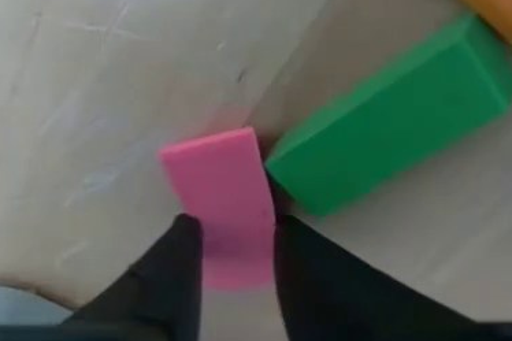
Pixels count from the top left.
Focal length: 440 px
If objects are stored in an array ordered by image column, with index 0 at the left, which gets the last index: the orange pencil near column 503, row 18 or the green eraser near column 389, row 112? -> The orange pencil.
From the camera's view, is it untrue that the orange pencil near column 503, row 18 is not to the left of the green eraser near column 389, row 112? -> No.
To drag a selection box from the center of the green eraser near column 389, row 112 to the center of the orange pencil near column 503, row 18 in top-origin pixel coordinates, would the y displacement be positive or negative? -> Negative.
